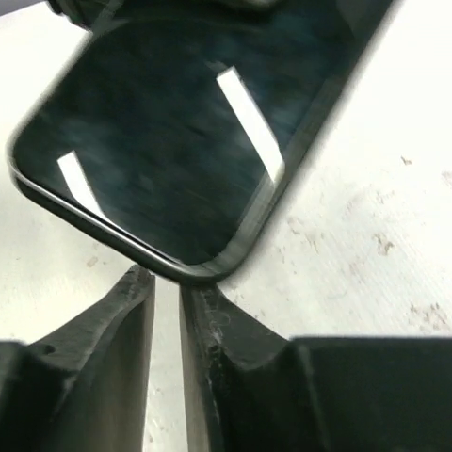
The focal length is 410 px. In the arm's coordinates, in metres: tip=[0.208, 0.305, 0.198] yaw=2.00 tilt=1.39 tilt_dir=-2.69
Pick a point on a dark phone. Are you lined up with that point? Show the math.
Dark phone: at (163, 143)
Spot straight below the gripper: (164, 275)
Offset right in the picture ≈ 0.008 m
Offset up in the picture ≈ 0.011 m
Picture right, in the arm's axes = (cos(yaw), sin(yaw)) = (cos(2.00), sin(2.00)) = (-0.416, 0.909)
Picture up, in the arm's axes = (-sin(yaw), cos(yaw)) = (-0.909, -0.416)
Move = offset right × picture right + offset up × picture up = 0.008 × (-0.416, 0.909) + 0.011 × (-0.909, -0.416) = (-0.013, 0.003) m
Goal = tip + move = (0.208, 0.305) + (-0.013, 0.003) = (0.195, 0.308) m
Distance to move = √((-0.013)² + 0.003²) = 0.013 m
Lined up (within 0.02 m)? 0.013 < 0.02, so yes
